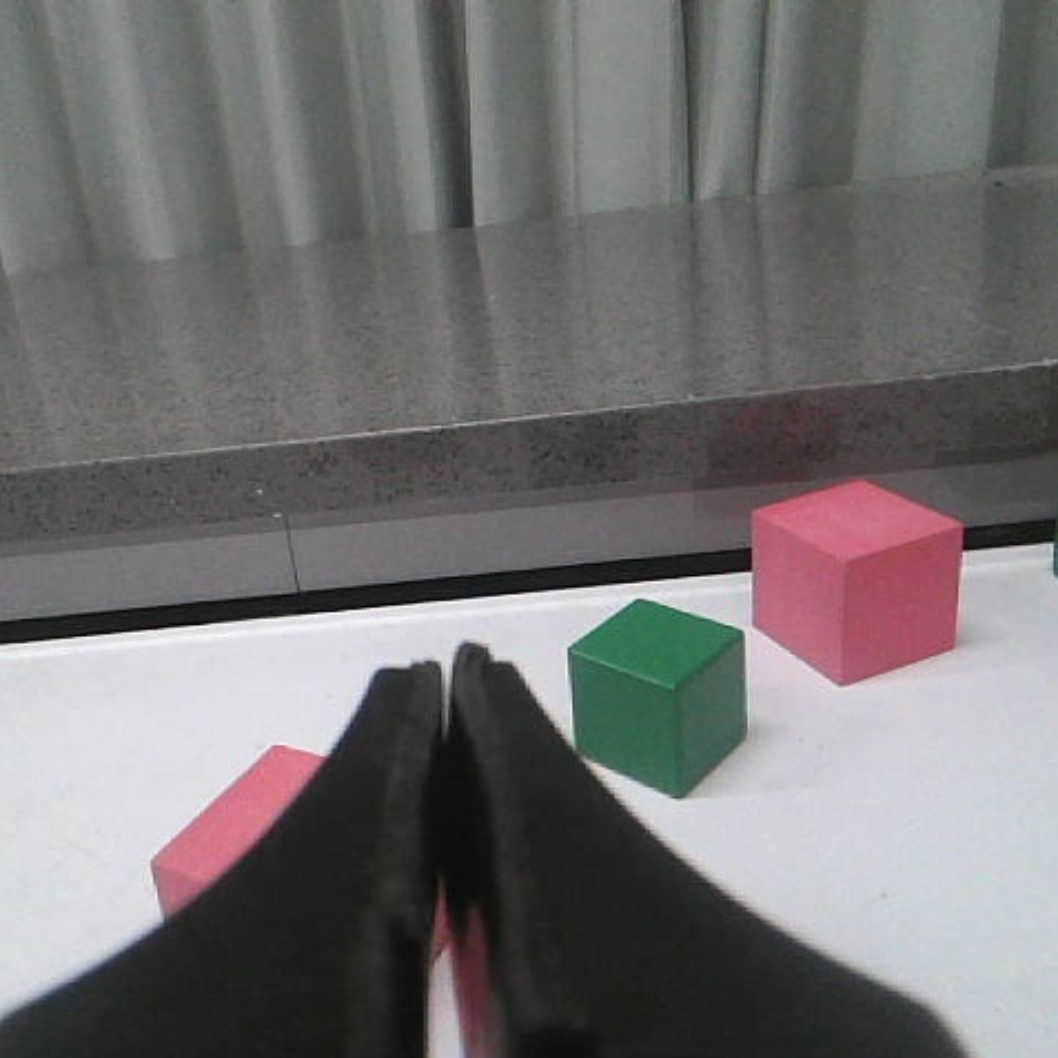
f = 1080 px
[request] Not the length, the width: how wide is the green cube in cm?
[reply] 6.6 cm
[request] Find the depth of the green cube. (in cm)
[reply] 39.1 cm
